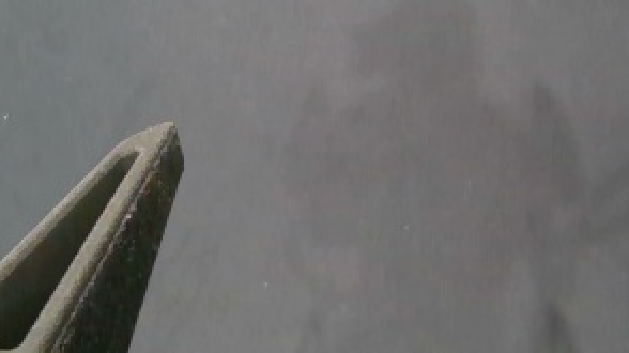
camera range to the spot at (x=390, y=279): 315 millimetres
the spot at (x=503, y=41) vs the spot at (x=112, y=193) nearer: The spot at (x=112, y=193)
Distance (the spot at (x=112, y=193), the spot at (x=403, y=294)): 223 millimetres
